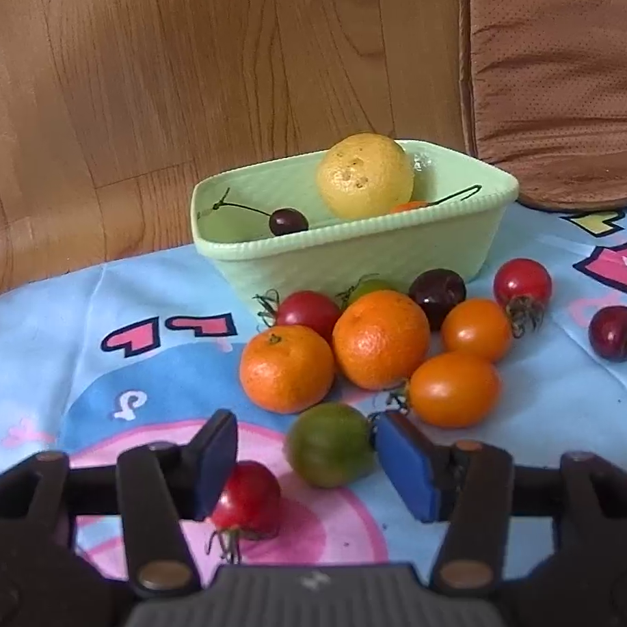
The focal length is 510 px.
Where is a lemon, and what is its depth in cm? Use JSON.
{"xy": [366, 174], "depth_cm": 32.2}
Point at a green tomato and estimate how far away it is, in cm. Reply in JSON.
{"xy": [330, 443], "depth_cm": 16.0}
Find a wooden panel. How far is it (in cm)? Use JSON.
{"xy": [98, 5], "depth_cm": 31.1}
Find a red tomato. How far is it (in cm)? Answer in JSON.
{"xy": [246, 501], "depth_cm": 14.7}
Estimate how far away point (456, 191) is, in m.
0.315
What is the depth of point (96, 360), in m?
0.258
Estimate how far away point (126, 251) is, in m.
0.394
